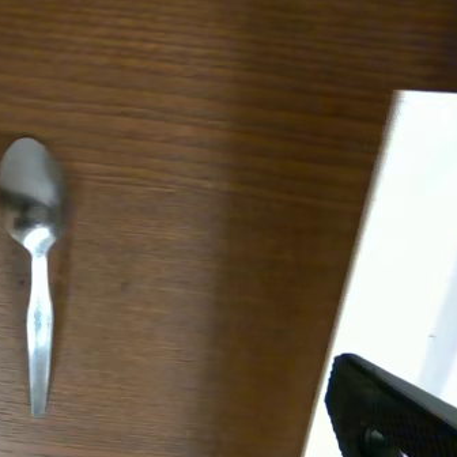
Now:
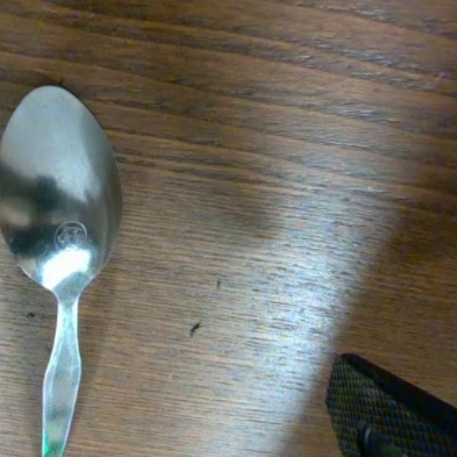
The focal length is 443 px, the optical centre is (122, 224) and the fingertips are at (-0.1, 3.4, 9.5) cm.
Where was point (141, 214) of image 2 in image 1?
[82, 210]
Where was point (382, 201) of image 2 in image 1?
[218, 193]
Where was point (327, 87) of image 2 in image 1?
[170, 131]
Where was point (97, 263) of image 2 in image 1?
[55, 234]
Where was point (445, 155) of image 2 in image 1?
[245, 165]
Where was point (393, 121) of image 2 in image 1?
[211, 147]
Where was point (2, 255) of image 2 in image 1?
[2, 240]
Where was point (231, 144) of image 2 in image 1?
[127, 164]
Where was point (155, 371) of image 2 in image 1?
[103, 322]
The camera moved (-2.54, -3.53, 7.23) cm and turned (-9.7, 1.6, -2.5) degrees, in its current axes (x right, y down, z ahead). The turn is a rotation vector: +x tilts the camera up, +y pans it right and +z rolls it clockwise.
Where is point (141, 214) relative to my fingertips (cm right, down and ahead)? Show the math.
Match in image 1: (82, 210)
Lens distortion: small
Without the rotation = (82, 210) rotated by (9.7, -1.6, 2.5) degrees = (71, 132)
Parallax in y = 132 - 214 = -82 px
Pixels from centre = 132 - 224 = -92 px
Depth = (focal length · move down - pixels from centre · move ahead) / parallax = (443 · (-3.53) - (-92) · 7.23) / (-82) = (-1563.79 - (-665.16)) / (-82) = -898.63 / (-82) = 11.0 cm
Right of the camera = (x - centre x) · depth / focal length = (141 - 122) · 11.0 / 443 = 0.5 cm
Down from the camera = (y - centre y) · depth / focal length = (214 - 224) · 11.0 / 443 = -0.2 cm
Offset = (right, down, depth) - fingertips = (0.5, -0.2, 11.0) - (-0.1, 3.4, 9.5) = (0.6, -3.6, 1.5) cm
If I closed now, would that point be between the fingertips? no
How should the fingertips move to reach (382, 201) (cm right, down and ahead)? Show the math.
Match in image 1: (218, 193)
Lens distortion: small
Without the rotation = (218, 193) rotated by (9.7, -1.6, 2.5) degrees = (210, 121)
Parallax in x = 210 - 382 = -172 px
Pixels from centre = 210 - 122 = 88 px
Depth = (focal length · move right - pixels from centre · move ahead) / parallax = (443 · (-2.54) - 88 · 7.23) / (-172) = (-1125.22 - 636.24) / (-172) = -1761.46 / (-172) = 10.2 cm
Right of the camera = (x - centre x) · depth / focal length = (382 - 122) · 10.2 / 443 = 6.0 cm
Down from the camera = (y - centre y) · depth / focal length = (201 - 224) · 10.2 / 443 = -0.5 cm
Offset = (right, down, depth) - fingertips = (6.0, -0.5, 10.2) - (-0.1, 3.4, 9.5) = (6.1, -3.9, 0.7) cm
If I closed now, would that point be between the fingertips? no
